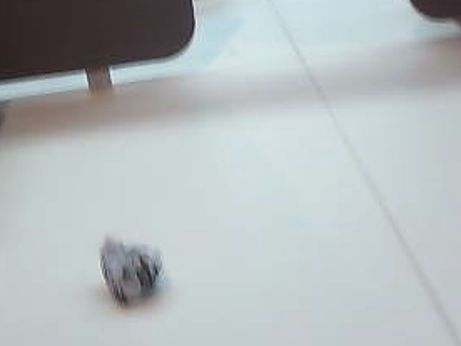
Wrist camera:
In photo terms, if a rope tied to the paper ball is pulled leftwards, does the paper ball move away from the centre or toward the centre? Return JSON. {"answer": "away from the centre"}
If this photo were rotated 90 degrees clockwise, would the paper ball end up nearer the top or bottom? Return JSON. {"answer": "top"}
